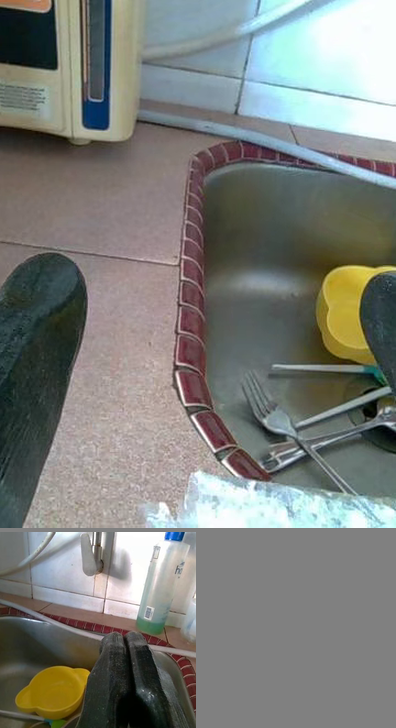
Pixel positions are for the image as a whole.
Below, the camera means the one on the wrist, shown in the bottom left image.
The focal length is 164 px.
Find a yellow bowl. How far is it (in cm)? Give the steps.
Position in the image: (51, 693)
Opposite edges: (44, 717), (57, 666)
Apparent size = √((57 − 44)² + (717 − 666)²) = 53 px
Physical size ≈ 10.5 cm
Depth = focal length × physical size ÷ apparent size = 164 × 10.5 ÷ 53 = 32.5 cm
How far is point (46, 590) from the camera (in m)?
0.420
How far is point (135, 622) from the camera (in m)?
0.381
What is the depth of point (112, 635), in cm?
9.0
